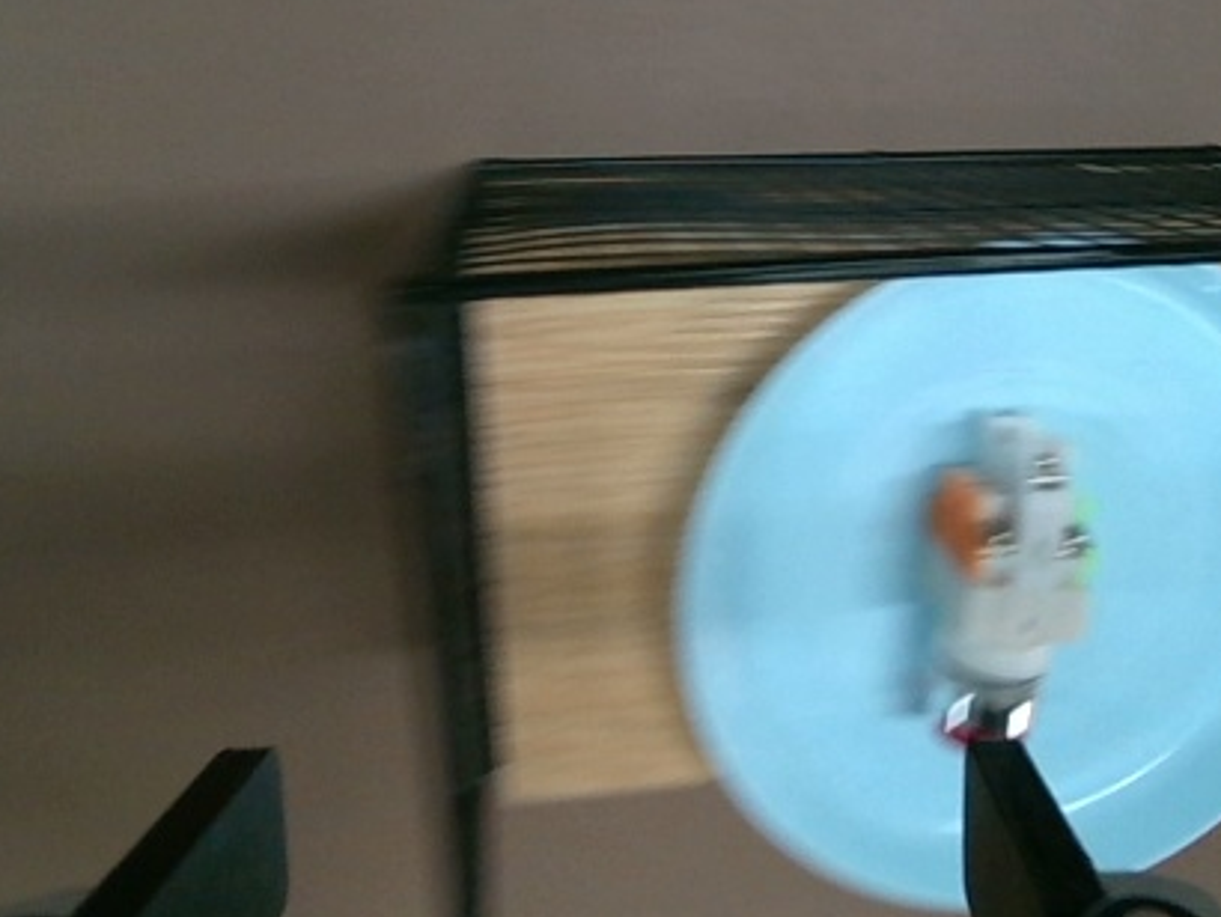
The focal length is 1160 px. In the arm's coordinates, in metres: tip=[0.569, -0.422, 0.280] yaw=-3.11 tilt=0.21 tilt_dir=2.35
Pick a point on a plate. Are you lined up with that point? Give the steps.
Plate: pixel (1207, 418)
Spot straight below the gripper: (564, 322)
Error right in the image ~ 0.165 m
Error up in the image ~ 0.001 m
Image right, in the arm's axes = (cos(yaw), sin(yaw)) = (cos(-3.11), sin(-3.11)) = (-1.000, -0.032)
Image up, in the arm's axes = (-sin(yaw), cos(yaw)) = (0.032, -1.000)
Move = error right * image right + error up * image up = 0.165 * (-1.000, -0.032) + 0.001 * (0.032, -1.000) = (-0.165, -0.006) m
Target = tip + move = (0.569, -0.422) + (-0.165, -0.006) = (0.404, -0.428) m
Length of the move = sqrt((-0.165)**2 + (-0.006)**2) = 0.165 m
Lined up (within 0.02 m)? 0.165 >= 0.02, so no
